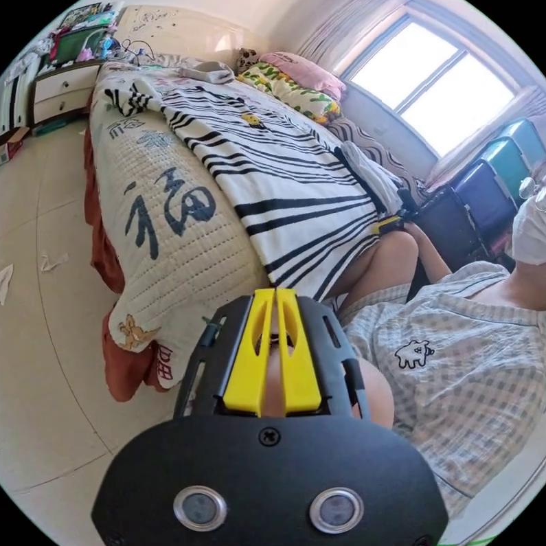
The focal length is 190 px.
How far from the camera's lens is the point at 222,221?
0.181m

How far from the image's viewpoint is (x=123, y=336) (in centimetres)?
17.8

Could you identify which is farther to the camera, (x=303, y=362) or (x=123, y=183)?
(x=123, y=183)

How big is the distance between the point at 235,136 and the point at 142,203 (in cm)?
23.3

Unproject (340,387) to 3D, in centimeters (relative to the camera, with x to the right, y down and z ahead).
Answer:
(2.5, 4.2, 6.1)

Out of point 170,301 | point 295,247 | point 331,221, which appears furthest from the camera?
point 331,221

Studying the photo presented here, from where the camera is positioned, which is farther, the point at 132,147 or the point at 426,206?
the point at 426,206

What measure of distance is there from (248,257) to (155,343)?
0.724 ft

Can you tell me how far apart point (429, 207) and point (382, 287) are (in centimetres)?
88.9

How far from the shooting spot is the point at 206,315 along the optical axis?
18.9cm

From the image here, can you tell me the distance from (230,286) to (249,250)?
0.128 ft

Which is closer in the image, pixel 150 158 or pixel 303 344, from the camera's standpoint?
pixel 303 344

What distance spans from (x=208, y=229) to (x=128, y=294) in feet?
0.357

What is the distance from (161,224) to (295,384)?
177 millimetres

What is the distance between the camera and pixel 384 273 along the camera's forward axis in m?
0.541

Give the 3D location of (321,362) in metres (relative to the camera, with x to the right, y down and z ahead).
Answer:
(0.020, 0.036, 0.071)

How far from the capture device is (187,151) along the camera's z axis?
0.700 feet

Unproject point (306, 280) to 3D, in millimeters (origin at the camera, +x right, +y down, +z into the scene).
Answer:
(42, 9, 238)

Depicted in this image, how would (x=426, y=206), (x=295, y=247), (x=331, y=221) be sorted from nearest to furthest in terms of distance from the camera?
(x=295, y=247) < (x=331, y=221) < (x=426, y=206)

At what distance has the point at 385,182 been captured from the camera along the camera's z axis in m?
0.629

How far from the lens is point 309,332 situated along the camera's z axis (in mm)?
86

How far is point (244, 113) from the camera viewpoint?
43.7 centimetres

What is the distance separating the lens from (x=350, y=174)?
0.591 m
